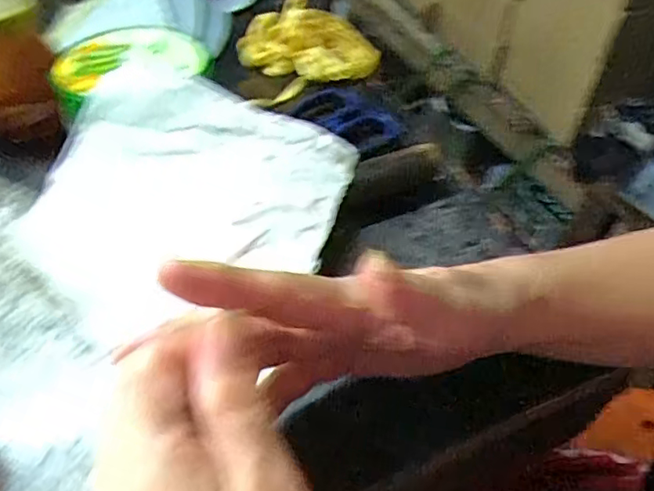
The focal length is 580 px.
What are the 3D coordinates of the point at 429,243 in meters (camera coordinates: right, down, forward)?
(0.066, -0.001, 0.372)

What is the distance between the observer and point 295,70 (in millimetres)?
509

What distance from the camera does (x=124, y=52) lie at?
0.404 meters

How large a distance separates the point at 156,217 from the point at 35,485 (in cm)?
15.4

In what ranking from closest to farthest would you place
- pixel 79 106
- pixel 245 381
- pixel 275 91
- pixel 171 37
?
pixel 245 381, pixel 79 106, pixel 171 37, pixel 275 91

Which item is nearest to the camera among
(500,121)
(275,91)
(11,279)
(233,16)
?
(11,279)

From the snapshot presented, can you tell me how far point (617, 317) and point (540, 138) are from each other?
0.791 m

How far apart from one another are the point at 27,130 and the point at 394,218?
0.904ft

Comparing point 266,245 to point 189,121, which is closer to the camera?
point 266,245

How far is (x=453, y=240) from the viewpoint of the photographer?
14.77 inches

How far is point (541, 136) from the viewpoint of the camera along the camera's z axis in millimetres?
1011

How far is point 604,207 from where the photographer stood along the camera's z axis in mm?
695

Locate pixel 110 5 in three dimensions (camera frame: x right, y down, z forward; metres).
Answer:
(-0.200, -0.221, 0.533)

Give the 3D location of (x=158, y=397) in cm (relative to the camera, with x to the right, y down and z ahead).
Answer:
(-5.0, 4.5, 17.1)

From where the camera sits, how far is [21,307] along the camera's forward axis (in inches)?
11.77

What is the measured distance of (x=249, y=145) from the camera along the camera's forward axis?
0.371 metres

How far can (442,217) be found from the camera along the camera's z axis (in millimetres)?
391

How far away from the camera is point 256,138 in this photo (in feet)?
1.222

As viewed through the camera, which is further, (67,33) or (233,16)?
(233,16)

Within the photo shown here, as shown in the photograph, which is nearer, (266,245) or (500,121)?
(266,245)

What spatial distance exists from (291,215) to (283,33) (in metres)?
0.235

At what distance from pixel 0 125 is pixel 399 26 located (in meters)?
1.167

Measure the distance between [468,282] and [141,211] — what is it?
0.198 m
